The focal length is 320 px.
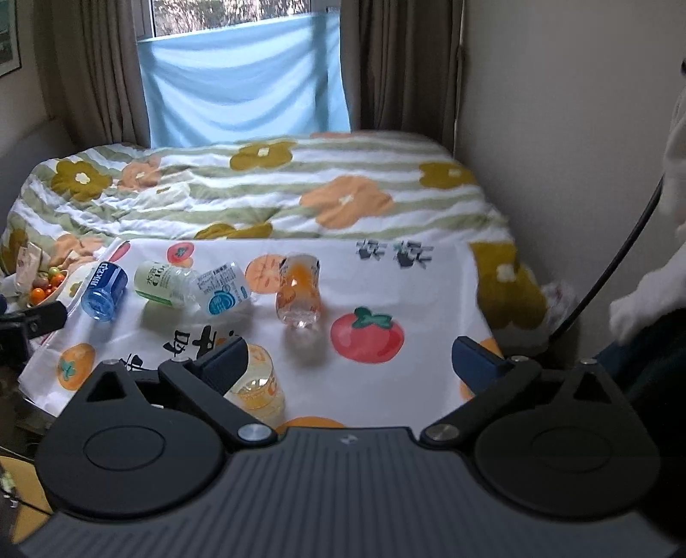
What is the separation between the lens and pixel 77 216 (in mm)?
916

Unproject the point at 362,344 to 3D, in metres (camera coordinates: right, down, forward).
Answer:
(0.020, 0.100, 0.404)

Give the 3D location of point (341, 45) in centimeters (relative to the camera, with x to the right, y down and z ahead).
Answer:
(-2.7, -100.5, 120.4)

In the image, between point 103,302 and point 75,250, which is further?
point 75,250

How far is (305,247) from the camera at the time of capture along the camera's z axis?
545 mm

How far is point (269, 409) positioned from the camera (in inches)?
12.59

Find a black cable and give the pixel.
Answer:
(620,255)

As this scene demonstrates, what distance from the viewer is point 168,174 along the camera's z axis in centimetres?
113.9

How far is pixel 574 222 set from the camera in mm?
716

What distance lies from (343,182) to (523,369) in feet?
3.322

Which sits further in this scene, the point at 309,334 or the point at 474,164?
the point at 474,164

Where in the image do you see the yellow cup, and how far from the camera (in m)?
(257, 384), 0.306 m

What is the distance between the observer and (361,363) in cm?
38.4

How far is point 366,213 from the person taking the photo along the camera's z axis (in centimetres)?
92.4

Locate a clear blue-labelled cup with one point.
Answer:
[223,294]

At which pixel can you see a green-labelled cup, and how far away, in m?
(161, 286), 0.406 m

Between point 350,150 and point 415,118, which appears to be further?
point 415,118

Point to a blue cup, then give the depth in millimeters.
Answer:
[104,292], 399 millimeters

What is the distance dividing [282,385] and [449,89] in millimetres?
1446

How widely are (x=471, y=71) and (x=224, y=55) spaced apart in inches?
46.83

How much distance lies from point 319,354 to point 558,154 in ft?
2.800

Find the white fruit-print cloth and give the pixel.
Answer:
[386,296]

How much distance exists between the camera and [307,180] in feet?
3.504
